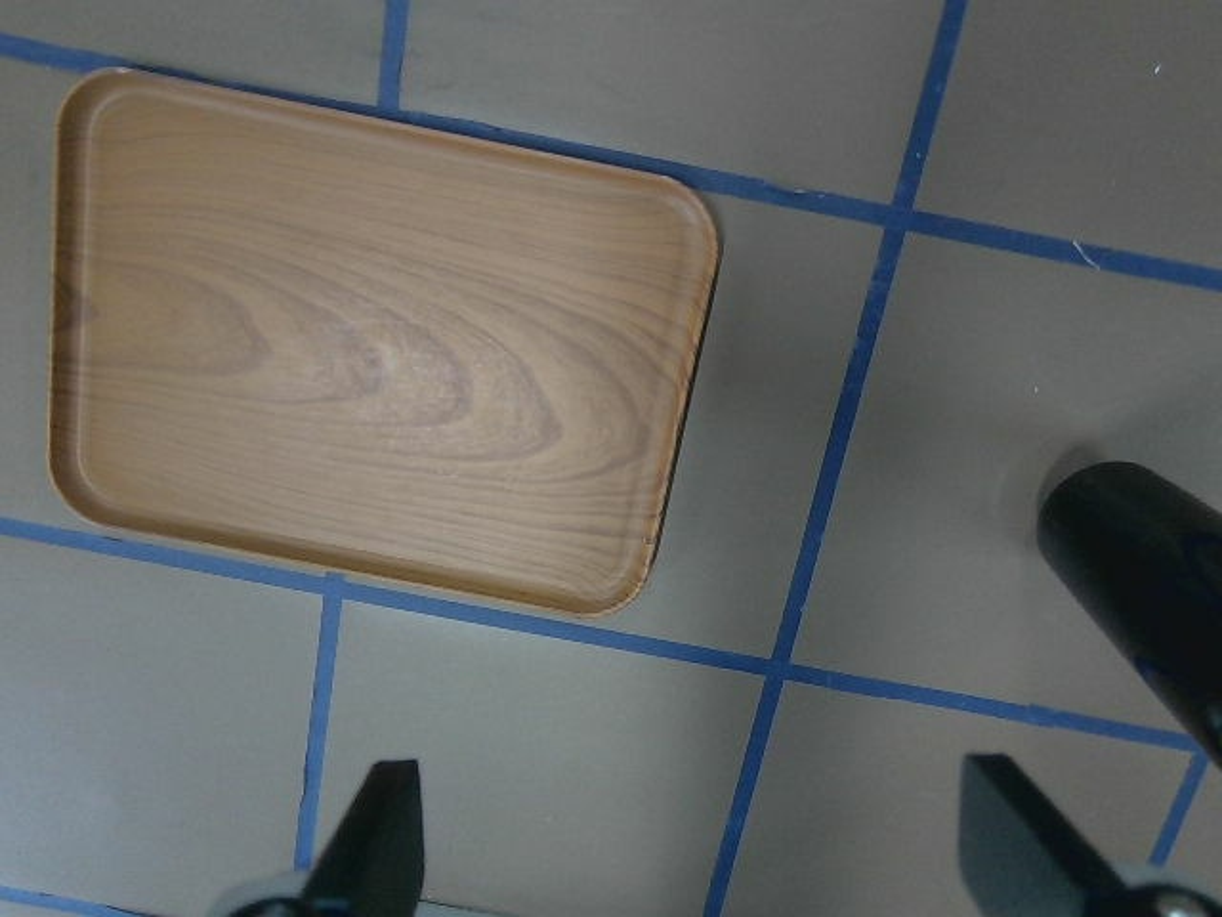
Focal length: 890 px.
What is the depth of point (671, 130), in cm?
41.0
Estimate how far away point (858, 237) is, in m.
0.42
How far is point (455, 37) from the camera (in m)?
0.40
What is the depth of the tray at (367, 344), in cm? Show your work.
Actual size ≈ 31.4 cm
Opposite edges: (56, 284), (683, 410)
Size in the image = √((683 − 56)² + (410 − 284)²) = 640 px
Distance from the camera = focal length × actual size ÷ size in the image = 890 × 31.4 ÷ 640 = 43.7 cm
